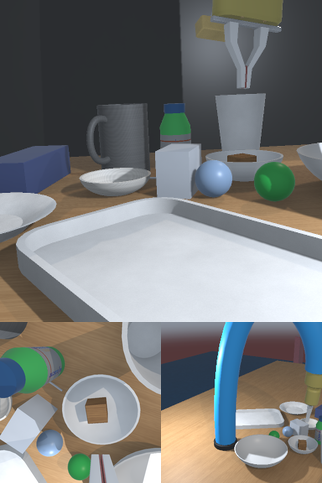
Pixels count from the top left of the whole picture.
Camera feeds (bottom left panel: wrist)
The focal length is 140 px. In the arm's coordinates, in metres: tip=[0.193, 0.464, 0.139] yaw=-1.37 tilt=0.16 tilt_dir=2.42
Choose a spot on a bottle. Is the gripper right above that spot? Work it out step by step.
Bottle: pixel (21, 370)
Going straight down, the gripper lands at: (103, 408)
Error right in the picture: about -0.068 m
Error up in the picture: about 0.058 m
Picture right, in the arm's axes = (cos(yaw), sin(yaw)) = (cos(-1.37), sin(-1.37)) = (0.199, -0.980)
Picture up, in the arm's axes = (-sin(yaw), cos(yaw)) = (0.980, 0.199)
Move = error right * picture right + error up * picture up = -0.068 * (0.199, -0.980) + 0.058 * (0.980, 0.199) = (0.043, 0.078) m
New position = tip + move = (0.193, 0.464) + (0.043, 0.078) = (0.236, 0.542) m
Distance to move = sqrt(0.043^2 + 0.078^2) = 0.089 m
Lined up (within 0.02 m)? 0.089 >= 0.02, so no
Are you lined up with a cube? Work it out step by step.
Cube: pixel (97, 410)
Going straight down, the gripper lands at: (103, 408)
Error right in the picture: about -0.009 m
Error up in the picture: about -0.003 m
Picture right, in the arm's axes = (cos(yaw), sin(yaw)) = (cos(-1.37), sin(-1.37)) = (0.199, -0.980)
Picture up, in the arm's axes = (-sin(yaw), cos(yaw)) = (0.980, 0.199)
Move = error right * picture right + error up * picture up = -0.009 * (0.199, -0.980) + (-0.003) * (0.980, 0.199) = (-0.005, 0.008) m
New position = tip + move = (0.193, 0.464) + (-0.005, 0.008) = (0.188, 0.472) m
Distance to move = sqrt((-0.005)^2 + 0.008^2) = 0.009 m
Lined up (within 0.02 m)? 0.009 < 0.02, so yes
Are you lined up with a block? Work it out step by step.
Block: pixel (27, 423)
Going straight down, the gripper lands at: (103, 408)
Error right in the picture: about -0.096 m
Error up in the picture: about -0.017 m
Picture right, in the arm's axes = (cos(yaw), sin(yaw)) = (cos(-1.37), sin(-1.37)) = (0.199, -0.980)
Picture up, in the arm's axes = (-sin(yaw), cos(yaw)) = (0.980, 0.199)
Move = error right * picture right + error up * picture up = -0.096 * (0.199, -0.980) + (-0.017) * (0.980, 0.199) = (-0.036, 0.091) m
New position = tip + move = (0.193, 0.464) + (-0.036, 0.091) = (0.157, 0.555) m
Distance to move = sqrt((-0.036)^2 + 0.091^2) = 0.098 m
Lined up (within 0.02 m)? 0.098 >= 0.02, so no
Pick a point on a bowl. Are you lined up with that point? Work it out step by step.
Bowl: pixel (117, 409)
Going straight down, the gripper lands at: (103, 408)
Error right in the picture: about 0.021 m
Error up in the picture: about -0.012 m
Picture right, in the arm's axes = (cos(yaw), sin(yaw)) = (cos(-1.37), sin(-1.37)) = (0.199, -0.980)
Picture up, in the arm's axes = (-sin(yaw), cos(yaw)) = (0.980, 0.199)
Move = error right * picture right + error up * picture up = 0.021 * (0.199, -0.980) + (-0.012) * (0.980, 0.199) = (-0.008, -0.023) m
New position = tip + move = (0.193, 0.464) + (-0.008, -0.023) = (0.185, 0.441) m
Distance to move = sqrt((-0.008)^2 + (-0.023)^2) = 0.024 m
Lined up (within 0.02 m)? 0.024 >= 0.02, so no
